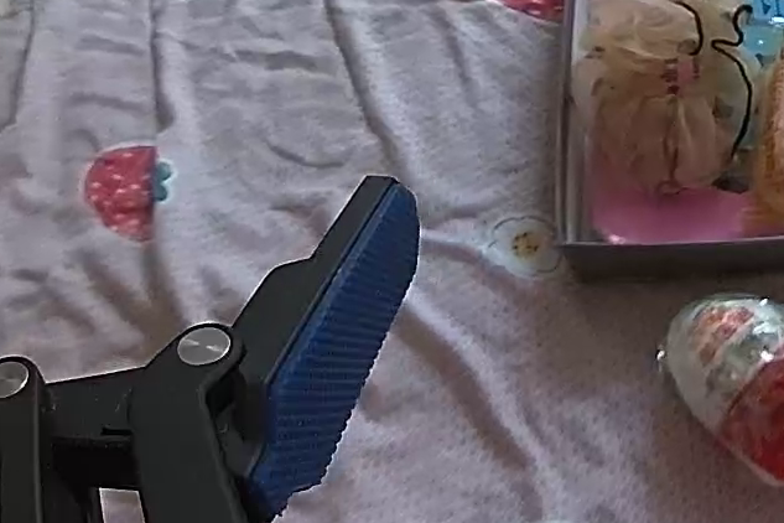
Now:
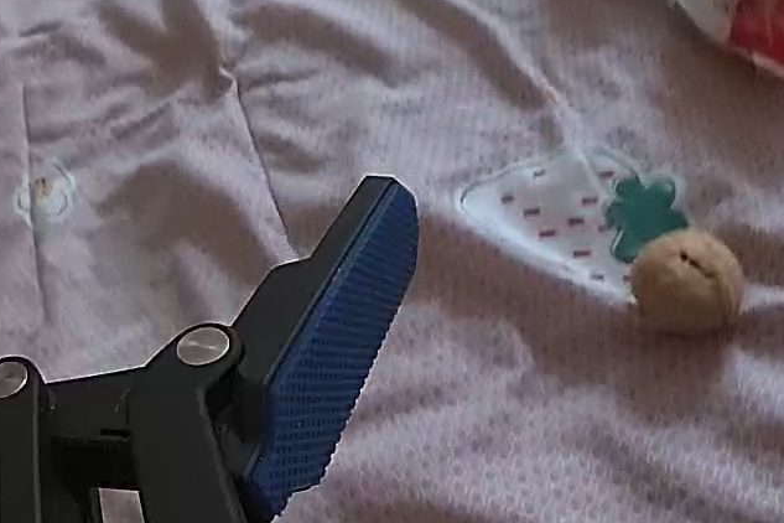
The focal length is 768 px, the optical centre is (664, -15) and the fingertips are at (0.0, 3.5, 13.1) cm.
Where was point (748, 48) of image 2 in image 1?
[738, 448]
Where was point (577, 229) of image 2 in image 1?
out of view
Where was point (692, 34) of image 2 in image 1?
[683, 407]
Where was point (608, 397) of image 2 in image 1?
out of view
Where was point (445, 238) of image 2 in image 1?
out of view
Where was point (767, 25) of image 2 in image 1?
[758, 437]
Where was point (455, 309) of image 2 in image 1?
out of view
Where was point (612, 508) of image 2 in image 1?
out of view
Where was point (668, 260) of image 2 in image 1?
out of view
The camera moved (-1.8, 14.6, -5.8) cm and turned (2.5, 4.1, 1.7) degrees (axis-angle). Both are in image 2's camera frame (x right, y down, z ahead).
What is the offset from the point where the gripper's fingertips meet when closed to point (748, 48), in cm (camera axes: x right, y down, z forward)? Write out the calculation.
Same point in image 1: (738, 448)
Lens distortion: too large to triangulate
Depth by eye ≈ 28.3 cm
Right of the camera = (x − centre x) × depth ÷ focal length = (748 − 664) × 28.3 ÷ 768 = 3.1 cm
Down from the camera = (y − centre y) × depth ÷ focal length = (48 − (-15)) × 28.3 ÷ 768 = 2.3 cm
Offset = (right, down, depth) − fingertips = (3.1, 2.3, 28.3) − (0.0, 3.5, 13.1) = (3.1, -1.2, 15.2) cm
Would the fingertips close on that exact spot? no
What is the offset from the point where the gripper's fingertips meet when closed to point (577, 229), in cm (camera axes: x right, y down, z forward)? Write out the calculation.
Same point in image 1: out of view, so can't triangulate
Depth by eye ≈ 25.0 cm
Right of the camera ≈ -2.9 cm
Down from the camera ≈ 8.3 cm
Offset = (right, down, depth) − fingertips = (-2.9, 8.3, 25.0) − (0.0, 3.5, 13.1) = (-2.9, 4.8, 11.9) cm
Would the fingertips close on that exact spot? no
